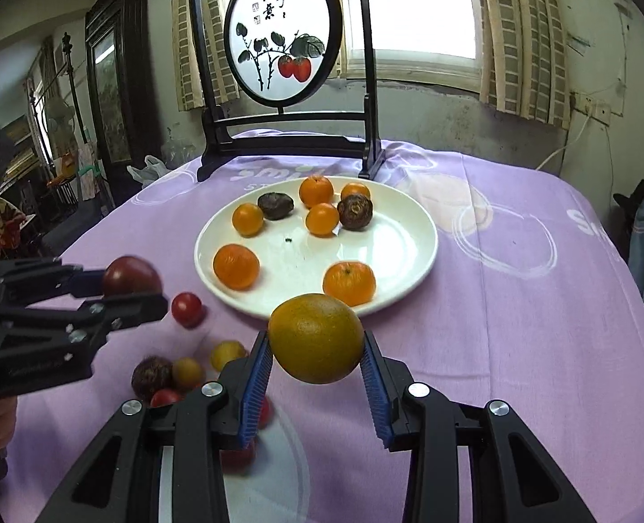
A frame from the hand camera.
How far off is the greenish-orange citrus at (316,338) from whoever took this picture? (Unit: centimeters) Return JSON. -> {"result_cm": 9.7}
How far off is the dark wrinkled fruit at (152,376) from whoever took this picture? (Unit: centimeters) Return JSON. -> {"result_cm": 17.1}
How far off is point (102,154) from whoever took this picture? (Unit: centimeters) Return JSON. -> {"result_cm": 132.4}
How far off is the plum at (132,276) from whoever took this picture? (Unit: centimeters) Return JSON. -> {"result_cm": 13.0}
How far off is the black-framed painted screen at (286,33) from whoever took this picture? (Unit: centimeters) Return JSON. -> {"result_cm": 33.8}
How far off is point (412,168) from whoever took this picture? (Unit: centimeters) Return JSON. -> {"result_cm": 44.7}
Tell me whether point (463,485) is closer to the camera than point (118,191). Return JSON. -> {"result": true}
